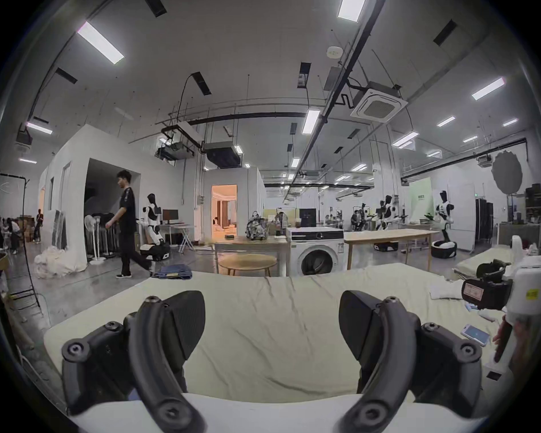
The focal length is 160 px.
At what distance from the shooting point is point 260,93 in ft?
15.49

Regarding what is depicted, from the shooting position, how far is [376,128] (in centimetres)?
482.7

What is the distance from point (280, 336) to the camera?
49.1cm

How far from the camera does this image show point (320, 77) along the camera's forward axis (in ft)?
12.53

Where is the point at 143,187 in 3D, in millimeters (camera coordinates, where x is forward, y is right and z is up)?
(4021, -3955, 916)

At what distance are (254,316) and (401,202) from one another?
7748 millimetres

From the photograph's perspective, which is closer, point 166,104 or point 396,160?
point 166,104

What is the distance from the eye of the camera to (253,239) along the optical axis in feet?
6.24

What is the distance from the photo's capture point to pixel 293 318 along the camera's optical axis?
60.1cm

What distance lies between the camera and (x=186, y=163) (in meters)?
5.95

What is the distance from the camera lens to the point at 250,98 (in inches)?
195.87

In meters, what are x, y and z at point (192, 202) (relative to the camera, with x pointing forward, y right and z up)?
(5.912, -3.047, 0.556)

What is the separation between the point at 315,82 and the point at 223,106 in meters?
3.49

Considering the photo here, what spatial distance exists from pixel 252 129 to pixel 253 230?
274.14 inches

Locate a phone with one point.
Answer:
(474,334)

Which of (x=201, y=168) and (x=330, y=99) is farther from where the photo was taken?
(x=201, y=168)

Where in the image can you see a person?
[126, 226]

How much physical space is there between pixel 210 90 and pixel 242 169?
3.48m

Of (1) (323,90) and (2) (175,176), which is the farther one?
(2) (175,176)

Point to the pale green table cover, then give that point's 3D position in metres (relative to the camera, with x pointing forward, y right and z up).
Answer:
(263, 308), at (0.686, -0.033, -0.433)
